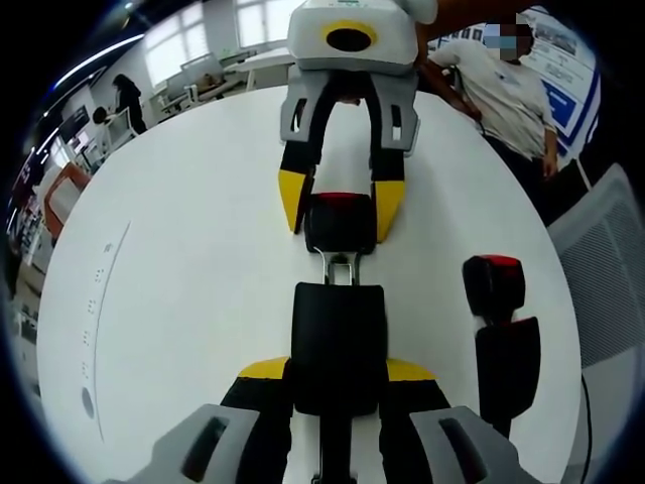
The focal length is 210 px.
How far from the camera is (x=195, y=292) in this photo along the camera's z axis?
0.474ft

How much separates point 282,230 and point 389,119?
0.396 ft

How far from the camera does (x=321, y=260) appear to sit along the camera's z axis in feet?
0.52

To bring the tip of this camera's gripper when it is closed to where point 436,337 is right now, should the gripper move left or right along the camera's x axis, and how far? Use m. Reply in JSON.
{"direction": "right", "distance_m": 0.070}

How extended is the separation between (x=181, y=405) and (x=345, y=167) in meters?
0.27

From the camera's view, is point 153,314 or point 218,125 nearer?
point 153,314

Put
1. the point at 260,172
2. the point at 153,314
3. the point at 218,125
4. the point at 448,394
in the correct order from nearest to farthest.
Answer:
the point at 448,394 < the point at 153,314 < the point at 260,172 < the point at 218,125

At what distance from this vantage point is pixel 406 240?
6.62 inches

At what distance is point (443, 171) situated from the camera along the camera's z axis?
218 millimetres

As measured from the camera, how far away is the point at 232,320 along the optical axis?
13.6cm

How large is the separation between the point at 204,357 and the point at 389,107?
0.22 m

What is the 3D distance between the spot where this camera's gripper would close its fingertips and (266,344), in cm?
4.8

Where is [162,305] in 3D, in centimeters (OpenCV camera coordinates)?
(-14.4, 3.8, 13.8)

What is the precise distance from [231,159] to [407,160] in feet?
0.72

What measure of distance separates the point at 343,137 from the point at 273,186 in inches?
4.83

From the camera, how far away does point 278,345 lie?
12.9 cm

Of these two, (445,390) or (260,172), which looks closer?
(445,390)

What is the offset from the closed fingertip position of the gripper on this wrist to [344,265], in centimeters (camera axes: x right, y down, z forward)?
(0.6, -5.5, 4.1)

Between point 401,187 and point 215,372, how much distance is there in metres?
0.18

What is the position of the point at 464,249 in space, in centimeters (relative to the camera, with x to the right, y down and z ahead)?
(11.8, -1.0, 16.5)

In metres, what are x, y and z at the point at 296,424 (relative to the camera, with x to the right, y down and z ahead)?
(-0.022, 0.101, 0.103)

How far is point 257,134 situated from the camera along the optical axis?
0.849ft

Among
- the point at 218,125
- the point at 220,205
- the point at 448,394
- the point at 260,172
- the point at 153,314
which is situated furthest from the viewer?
the point at 218,125

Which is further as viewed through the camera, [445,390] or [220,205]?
[220,205]

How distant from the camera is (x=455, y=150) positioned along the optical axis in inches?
9.76

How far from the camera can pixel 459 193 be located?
0.659 ft

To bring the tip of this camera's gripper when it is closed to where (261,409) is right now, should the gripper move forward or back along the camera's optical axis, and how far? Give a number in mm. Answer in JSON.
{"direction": "back", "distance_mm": 55}
